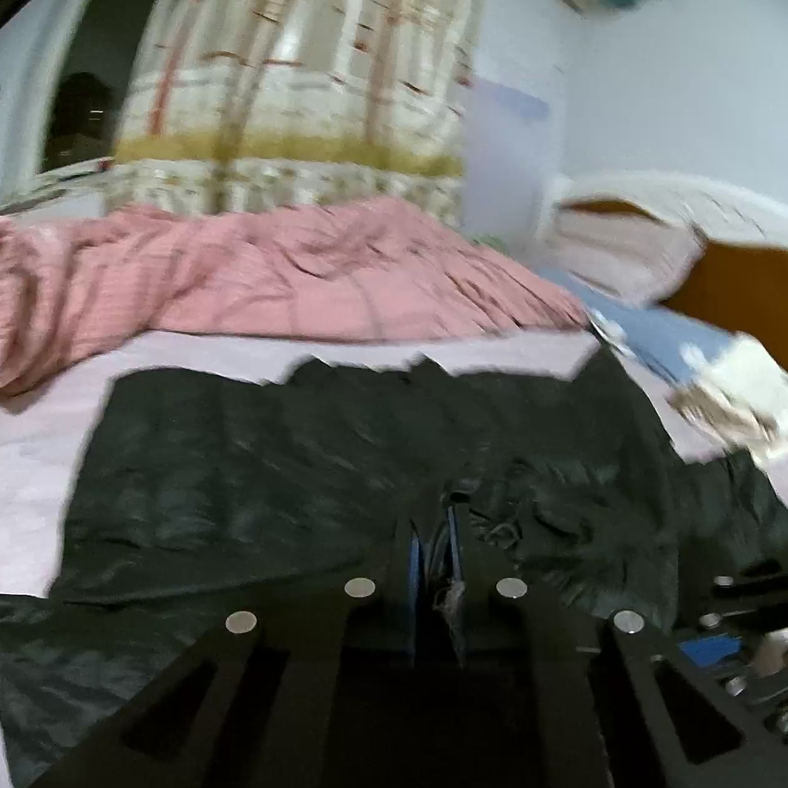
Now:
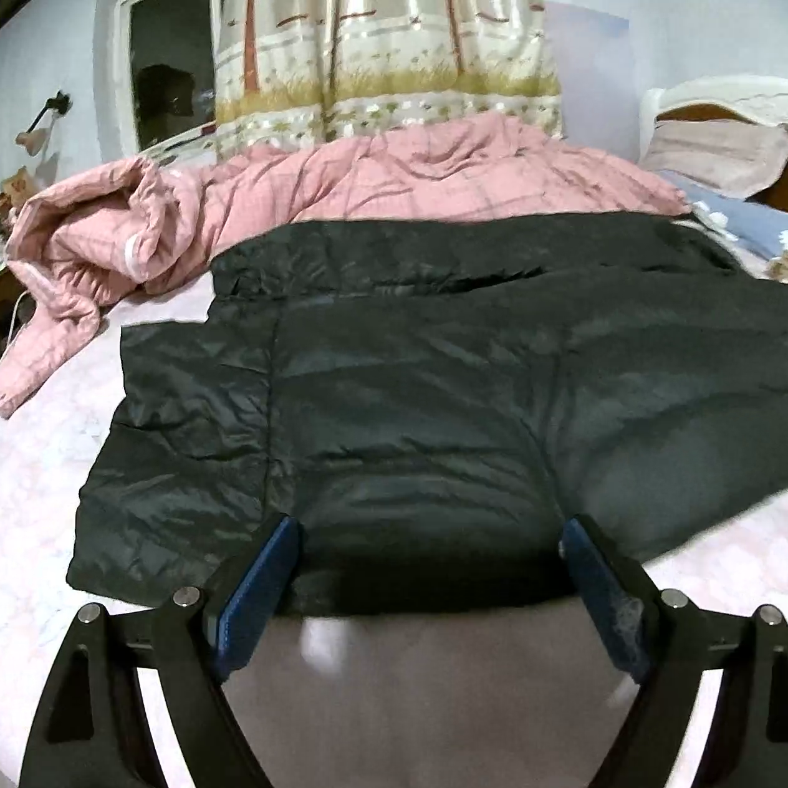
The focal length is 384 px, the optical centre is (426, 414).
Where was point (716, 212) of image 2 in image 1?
[612, 323]
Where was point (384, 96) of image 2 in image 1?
[283, 161]
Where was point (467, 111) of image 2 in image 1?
[365, 188]
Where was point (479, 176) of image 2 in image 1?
[370, 282]
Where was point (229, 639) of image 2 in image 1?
on the gripper
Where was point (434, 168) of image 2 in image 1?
[320, 262]
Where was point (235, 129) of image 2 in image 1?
[128, 173]
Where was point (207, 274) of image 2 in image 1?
[62, 380]
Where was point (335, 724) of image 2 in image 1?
out of view
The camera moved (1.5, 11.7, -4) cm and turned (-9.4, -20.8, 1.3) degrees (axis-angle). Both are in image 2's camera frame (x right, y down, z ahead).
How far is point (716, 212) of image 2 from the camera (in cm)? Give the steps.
Same point in image 1: (612, 323)
Lens distortion: too large to triangulate
Depth by eye ≈ 57.1 cm
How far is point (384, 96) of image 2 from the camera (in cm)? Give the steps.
Same point in image 1: (283, 161)
Lens distortion: too large to triangulate
Depth by eye ≈ 90.8 cm
